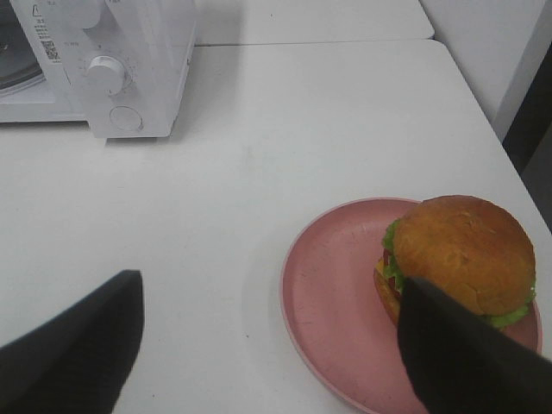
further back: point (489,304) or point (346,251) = point (346,251)
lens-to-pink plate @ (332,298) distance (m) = 0.381
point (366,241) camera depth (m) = 0.419
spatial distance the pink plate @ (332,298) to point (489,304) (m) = 0.129
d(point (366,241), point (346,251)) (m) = 0.023
